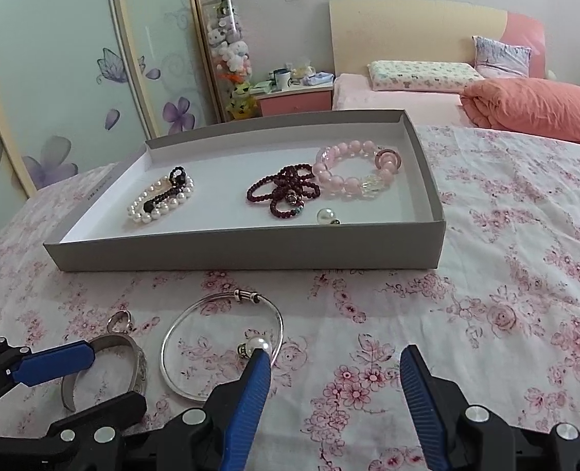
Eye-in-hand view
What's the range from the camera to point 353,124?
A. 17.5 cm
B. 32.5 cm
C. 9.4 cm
B
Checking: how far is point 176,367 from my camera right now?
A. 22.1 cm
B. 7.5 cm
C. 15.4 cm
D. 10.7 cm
C
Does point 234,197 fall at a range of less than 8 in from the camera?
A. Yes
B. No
B
